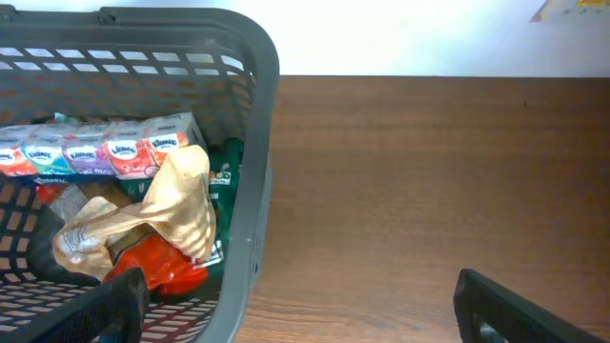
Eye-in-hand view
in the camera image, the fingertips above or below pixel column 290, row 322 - above
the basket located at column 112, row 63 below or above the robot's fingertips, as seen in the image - above
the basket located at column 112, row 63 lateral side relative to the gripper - left
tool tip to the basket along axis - 28.3 cm
